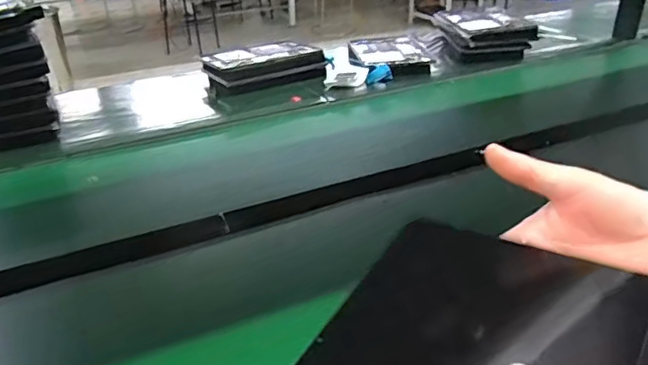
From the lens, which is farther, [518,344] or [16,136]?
[16,136]

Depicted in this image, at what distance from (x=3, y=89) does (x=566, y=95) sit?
1.23 metres

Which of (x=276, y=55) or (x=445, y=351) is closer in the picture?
(x=445, y=351)

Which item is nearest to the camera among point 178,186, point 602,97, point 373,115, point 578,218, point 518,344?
point 578,218

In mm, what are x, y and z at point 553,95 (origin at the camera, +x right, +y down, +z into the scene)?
(557, -210, 1362)

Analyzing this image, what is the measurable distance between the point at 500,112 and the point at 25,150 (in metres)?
0.96

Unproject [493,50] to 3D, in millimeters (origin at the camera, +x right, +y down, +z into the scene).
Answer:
(403, -316, 1335)

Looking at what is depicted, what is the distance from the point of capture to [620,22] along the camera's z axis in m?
1.46

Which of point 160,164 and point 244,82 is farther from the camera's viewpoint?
point 244,82

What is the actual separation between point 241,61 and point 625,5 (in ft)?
3.23

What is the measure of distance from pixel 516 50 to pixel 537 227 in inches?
42.20

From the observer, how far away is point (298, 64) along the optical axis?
125.2cm

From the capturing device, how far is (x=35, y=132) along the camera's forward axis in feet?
3.18

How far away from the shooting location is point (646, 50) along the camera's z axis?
1.48 metres

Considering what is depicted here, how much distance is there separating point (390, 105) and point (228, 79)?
0.36 m

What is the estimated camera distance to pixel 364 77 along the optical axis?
124.4 centimetres

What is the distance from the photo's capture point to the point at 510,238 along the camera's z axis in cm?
38.1

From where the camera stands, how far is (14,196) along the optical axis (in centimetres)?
95.3

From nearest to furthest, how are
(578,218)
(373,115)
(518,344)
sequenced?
1. (578,218)
2. (518,344)
3. (373,115)

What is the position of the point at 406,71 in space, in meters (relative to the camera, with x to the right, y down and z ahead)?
(0.184, -0.250, 1.246)

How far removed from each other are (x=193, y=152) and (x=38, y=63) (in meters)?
0.31

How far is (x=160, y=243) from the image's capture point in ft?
2.33

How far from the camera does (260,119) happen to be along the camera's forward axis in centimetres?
107.7
